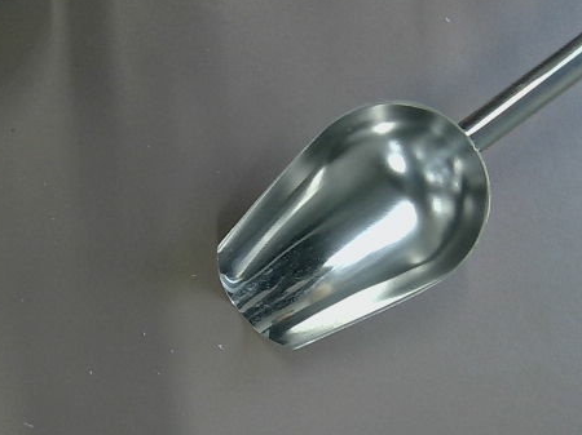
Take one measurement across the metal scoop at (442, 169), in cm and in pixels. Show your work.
Physical size ~ 7.7 cm
Edges: (382, 103), (486, 218)
Apparent size = sqrt((486 - 382)**2 + (218 - 103)**2) = 155 px
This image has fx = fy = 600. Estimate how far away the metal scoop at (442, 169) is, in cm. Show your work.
Distance from the camera = focal length * physical size / apparent size = 600 * 7.7 / 155 = 29.8 cm
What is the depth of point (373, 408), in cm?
33.9
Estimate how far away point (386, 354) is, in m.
0.339
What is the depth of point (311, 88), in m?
0.337
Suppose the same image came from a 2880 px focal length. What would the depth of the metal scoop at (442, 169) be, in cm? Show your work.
Distance from the camera = focal length * physical size / apparent size = 2880 * 7.7 / 155 = 143.1 cm
